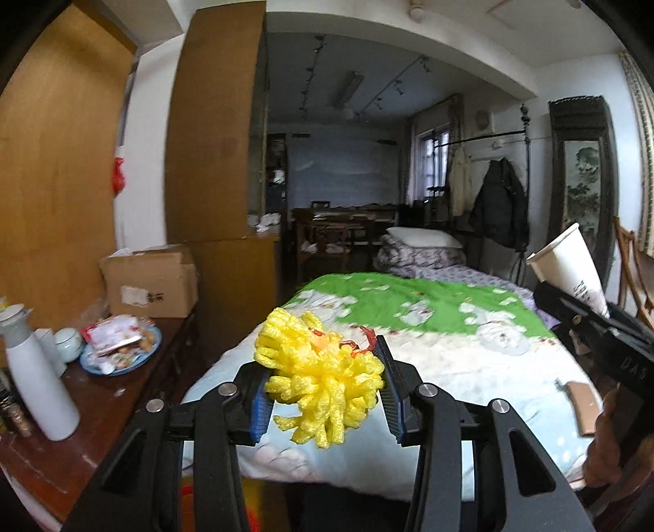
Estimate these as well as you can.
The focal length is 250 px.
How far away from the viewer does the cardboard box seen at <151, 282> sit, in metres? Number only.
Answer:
0.806
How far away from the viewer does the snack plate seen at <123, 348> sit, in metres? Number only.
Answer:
0.573
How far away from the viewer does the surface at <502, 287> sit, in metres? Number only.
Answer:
1.509
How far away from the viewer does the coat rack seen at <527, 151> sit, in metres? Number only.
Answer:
1.353
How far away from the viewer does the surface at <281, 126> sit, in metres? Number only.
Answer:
3.596
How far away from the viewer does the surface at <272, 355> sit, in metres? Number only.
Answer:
0.092
